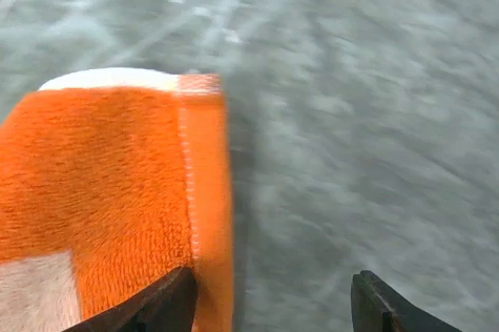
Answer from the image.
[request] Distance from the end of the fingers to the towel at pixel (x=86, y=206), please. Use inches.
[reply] 2.5 inches.
